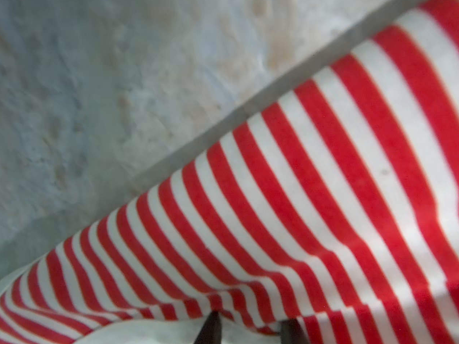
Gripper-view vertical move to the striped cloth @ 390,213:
Up
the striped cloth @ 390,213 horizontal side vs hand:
Right
